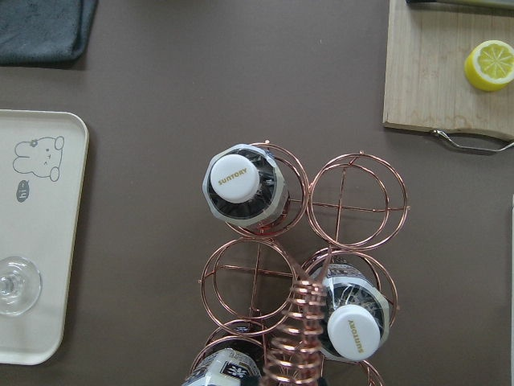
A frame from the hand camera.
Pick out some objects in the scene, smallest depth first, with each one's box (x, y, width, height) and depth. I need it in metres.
- bottle with white cap: [202, 144, 87, 85], 0.281 m
- bottle with white cap: [182, 339, 81, 47], 0.320 m
- clear glass: [0, 257, 42, 59], 0.449 m
- yellow lemon half: [464, 40, 50, 51], 0.468 m
- white tray: [0, 110, 88, 254], 0.479 m
- wooden cutting board: [383, 0, 131, 140], 0.486 m
- dark gray cloth: [0, 0, 97, 64], 0.501 m

